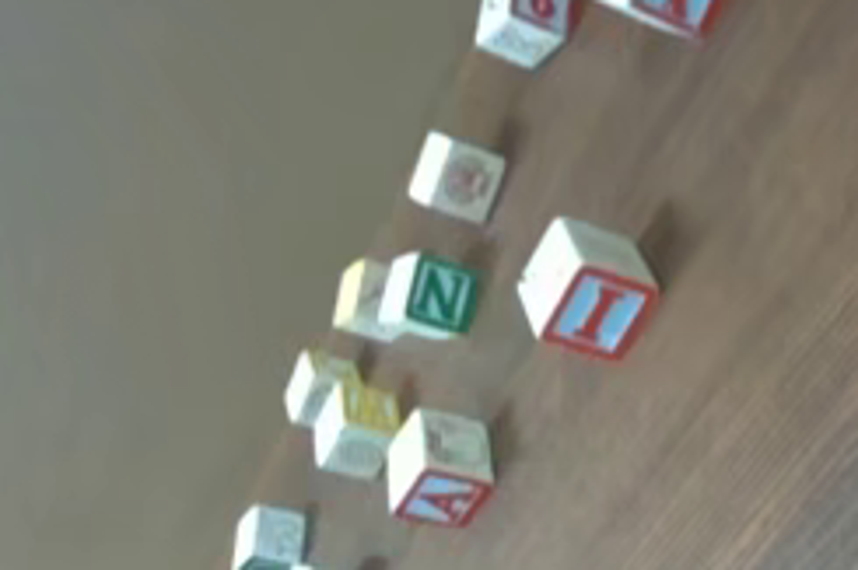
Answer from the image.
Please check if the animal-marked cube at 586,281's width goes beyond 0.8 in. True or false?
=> True.
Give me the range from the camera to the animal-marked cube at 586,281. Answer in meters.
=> 0.336 m.
